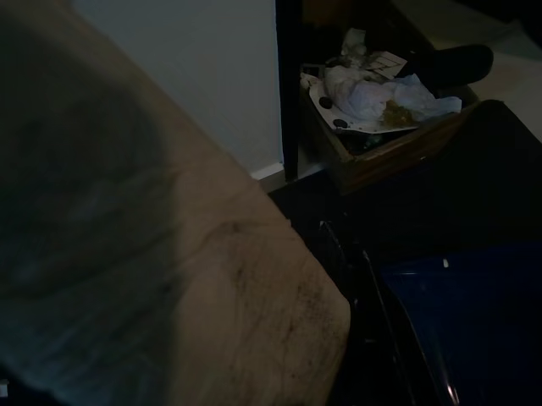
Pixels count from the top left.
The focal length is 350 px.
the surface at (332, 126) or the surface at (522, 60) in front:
surface at (332, 126)
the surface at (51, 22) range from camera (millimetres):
85
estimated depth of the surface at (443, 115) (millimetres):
685
